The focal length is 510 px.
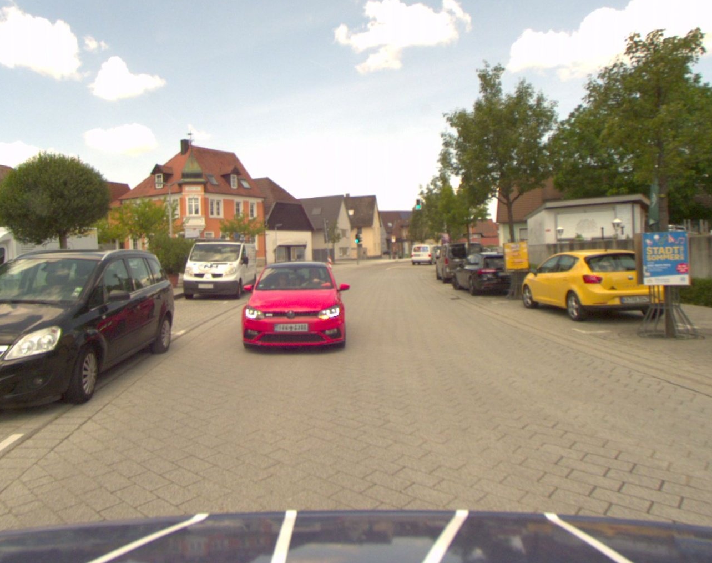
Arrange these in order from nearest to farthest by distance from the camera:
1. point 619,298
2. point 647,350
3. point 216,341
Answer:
point 647,350
point 216,341
point 619,298

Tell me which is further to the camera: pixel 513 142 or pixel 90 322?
pixel 513 142

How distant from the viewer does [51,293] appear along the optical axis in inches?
249

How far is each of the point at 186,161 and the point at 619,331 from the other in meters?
47.4

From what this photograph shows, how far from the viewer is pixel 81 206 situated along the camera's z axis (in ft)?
41.4

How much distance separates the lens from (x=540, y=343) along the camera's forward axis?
9.61 m

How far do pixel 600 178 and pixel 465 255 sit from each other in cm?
3137

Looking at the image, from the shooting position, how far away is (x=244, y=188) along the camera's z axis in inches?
2094

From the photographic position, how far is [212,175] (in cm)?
5005

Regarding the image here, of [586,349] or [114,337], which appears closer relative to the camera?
[114,337]

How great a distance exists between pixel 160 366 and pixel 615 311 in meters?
8.34

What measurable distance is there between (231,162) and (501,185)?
45863 millimetres

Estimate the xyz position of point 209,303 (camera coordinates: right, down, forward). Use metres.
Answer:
(-4.77, 0.72, 15.69)

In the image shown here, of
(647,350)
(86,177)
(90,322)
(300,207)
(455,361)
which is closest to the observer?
(90,322)

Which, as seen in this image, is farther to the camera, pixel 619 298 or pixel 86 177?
pixel 86 177

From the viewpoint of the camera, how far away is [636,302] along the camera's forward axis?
10.3 meters

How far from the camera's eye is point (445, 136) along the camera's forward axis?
16.3 meters

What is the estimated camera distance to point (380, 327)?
1145 centimetres

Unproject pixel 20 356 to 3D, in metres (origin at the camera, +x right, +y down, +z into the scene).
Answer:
(-3.14, 0.70, 4.37)

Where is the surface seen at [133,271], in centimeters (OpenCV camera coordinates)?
(-318, -14, 678)

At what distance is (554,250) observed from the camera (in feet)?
78.2

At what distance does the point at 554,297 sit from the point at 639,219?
13.4m

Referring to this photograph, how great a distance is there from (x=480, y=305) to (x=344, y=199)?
5754 cm
